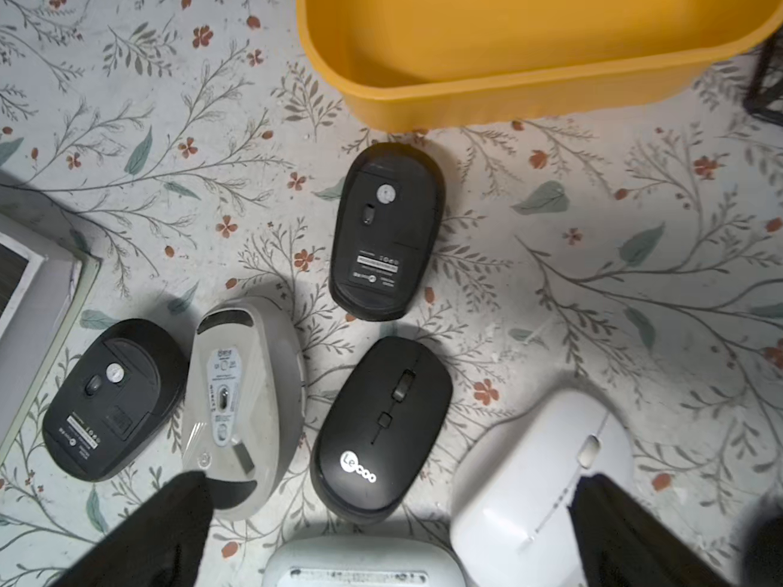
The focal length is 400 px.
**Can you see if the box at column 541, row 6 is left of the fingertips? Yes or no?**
No

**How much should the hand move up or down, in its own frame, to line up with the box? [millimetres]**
112mm up

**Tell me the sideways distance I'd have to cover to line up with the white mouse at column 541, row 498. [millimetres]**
73mm right

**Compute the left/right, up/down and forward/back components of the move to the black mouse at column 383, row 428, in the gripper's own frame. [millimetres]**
8mm left, 83mm down, 95mm forward

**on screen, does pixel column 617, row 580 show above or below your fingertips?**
Below

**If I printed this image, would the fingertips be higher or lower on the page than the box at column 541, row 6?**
Lower

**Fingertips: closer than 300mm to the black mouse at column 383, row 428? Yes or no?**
Yes

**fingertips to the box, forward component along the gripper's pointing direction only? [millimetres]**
246mm

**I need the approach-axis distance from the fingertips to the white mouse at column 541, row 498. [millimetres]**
70mm

